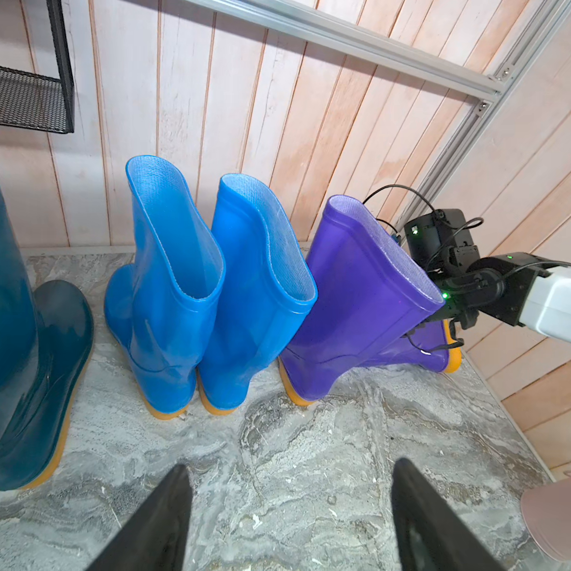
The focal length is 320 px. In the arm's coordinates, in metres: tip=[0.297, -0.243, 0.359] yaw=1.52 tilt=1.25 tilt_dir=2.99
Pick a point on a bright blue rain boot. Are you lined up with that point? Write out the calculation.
Bright blue rain boot: at (152, 331)
Going straight down, the gripper lands: below the image
Offset right in the image ≈ -0.081 m
Offset up in the image ≈ 0.150 m
Image right, in the arm's axes = (cos(yaw), sin(yaw)) = (cos(1.52), sin(1.52)) = (0.051, 0.999)
Image up, in the arm's axes = (-sin(yaw), cos(yaw)) = (-0.999, 0.051)
Move = offset right * image right + offset up * image up = -0.081 * (0.051, 0.999) + 0.150 * (-0.999, 0.051) = (-0.154, -0.073) m
Goal = tip + move = (0.297, -0.243) + (-0.154, -0.073) = (0.143, -0.316) m
Length of the move = sqrt((-0.154)^2 + (-0.073)^2) = 0.170 m
Lined up (within 0.02 m)? 0.170 >= 0.02, so no
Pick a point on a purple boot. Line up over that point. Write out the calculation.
Purple boot: at (377, 294)
Going straight down, the gripper lands: below the image
Offset right in the image ≈ 0.128 m
Offset up in the image ≈ 0.201 m
Image right, in the arm's axes = (cos(yaw), sin(yaw)) = (cos(1.52), sin(1.52)) = (0.051, 0.999)
Image up, in the arm's axes = (-sin(yaw), cos(yaw)) = (-0.999, 0.051)
Move = offset right * image right + offset up * image up = 0.128 * (0.051, 0.999) + 0.201 * (-0.999, 0.051) = (-0.194, 0.138) m
Goal = tip + move = (0.297, -0.243) + (-0.194, 0.138) = (0.103, -0.105) m
Length of the move = sqrt((-0.194)^2 + 0.138^2) = 0.238 m
Lined up already (within 0.02 m)? 0.238 >= 0.02, so no
